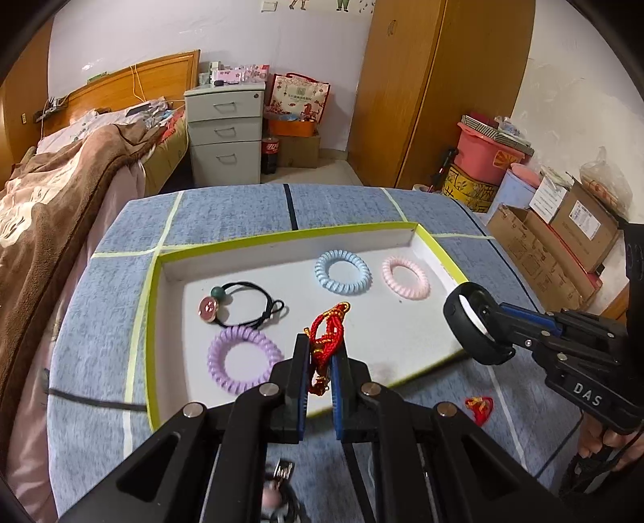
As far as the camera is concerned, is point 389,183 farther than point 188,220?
Yes

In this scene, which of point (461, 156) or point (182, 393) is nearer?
point (182, 393)

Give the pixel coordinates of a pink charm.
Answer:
(238, 307)

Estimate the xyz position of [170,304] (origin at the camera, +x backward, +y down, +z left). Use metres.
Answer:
(-0.188, 0.024, 0.128)

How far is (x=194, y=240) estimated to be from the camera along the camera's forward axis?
24.5 cm

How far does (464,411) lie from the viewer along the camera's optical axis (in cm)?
15.7

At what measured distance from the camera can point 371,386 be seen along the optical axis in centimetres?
7.8

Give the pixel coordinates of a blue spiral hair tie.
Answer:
(342, 271)

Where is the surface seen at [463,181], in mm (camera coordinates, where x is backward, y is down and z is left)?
(-880, -412, -628)

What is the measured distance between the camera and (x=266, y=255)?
0.227 m

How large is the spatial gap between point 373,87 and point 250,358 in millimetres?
1510

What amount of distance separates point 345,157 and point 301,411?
188.8 centimetres

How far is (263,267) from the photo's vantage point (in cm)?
23.1

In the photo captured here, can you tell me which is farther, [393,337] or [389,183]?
[389,183]

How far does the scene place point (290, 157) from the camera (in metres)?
1.433

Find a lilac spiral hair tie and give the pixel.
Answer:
[244, 359]

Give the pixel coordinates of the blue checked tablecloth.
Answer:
(101,322)

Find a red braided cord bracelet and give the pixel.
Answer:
(327, 328)

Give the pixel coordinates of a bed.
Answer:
(60, 193)

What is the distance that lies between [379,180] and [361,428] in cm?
130.5

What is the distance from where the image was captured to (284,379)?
0.085m

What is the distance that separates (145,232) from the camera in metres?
0.245

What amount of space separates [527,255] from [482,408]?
0.611m
